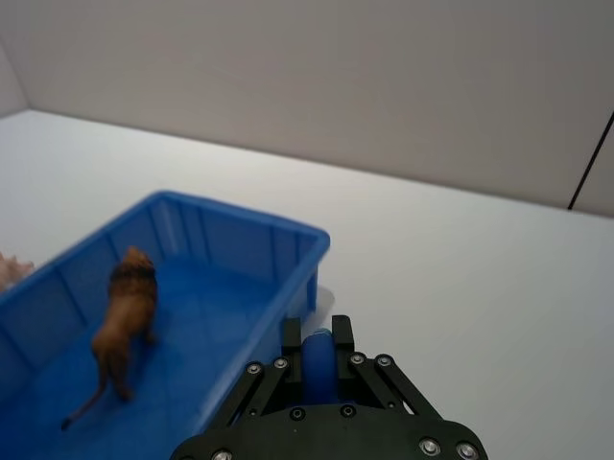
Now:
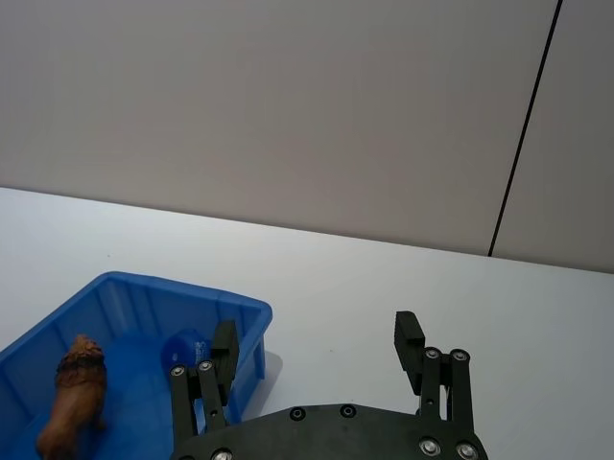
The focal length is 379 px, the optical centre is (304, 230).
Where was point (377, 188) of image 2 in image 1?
[448, 125]
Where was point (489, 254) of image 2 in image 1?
[570, 207]
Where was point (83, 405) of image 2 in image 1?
[135, 315]
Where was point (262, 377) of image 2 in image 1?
[313, 309]
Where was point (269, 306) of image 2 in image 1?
[327, 234]
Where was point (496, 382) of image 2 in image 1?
[572, 343]
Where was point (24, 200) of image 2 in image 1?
[81, 124]
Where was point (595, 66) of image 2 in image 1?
out of view
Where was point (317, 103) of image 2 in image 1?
[390, 20]
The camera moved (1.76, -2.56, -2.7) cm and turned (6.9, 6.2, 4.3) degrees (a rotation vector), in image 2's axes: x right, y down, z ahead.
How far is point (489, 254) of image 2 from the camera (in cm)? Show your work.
Match in image 1: (570, 207)
Lens distortion: small
Corrected for the turn = (570, 207) rotated by (-6.9, -6.2, -4.3) degrees = (512, 236)
Shift in x = 512 - 489 = 23 px
Pixels from centre = 512 - 304 = 208 px
Depth = (focal length * move right - pixels from centre * move ahead) / shift = (379 * 1.76 - 208 * (-2.7)) / 23 = (667.04 - (-561.6)) / 23 = 1228.64 / 23 = 53.4 cm
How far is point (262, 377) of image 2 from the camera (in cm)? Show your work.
Match in image 1: (313, 309)
Lens distortion: small
Corrected for the turn = (313, 309) rotated by (-6.9, -6.2, -4.3) degrees = (279, 359)
Shift in y = 359 - 377 = -18 px
Pixels from centre = 359 - 230 = 129 px
Depth = (focal length * move down - pixels from centre * move ahead) / shift = (379 * (-2.56) - 129 * (-2.7)) / (-18) = (-970.24 - (-348.3)) / (-18) = -621.94 / (-18) = 34.6 cm
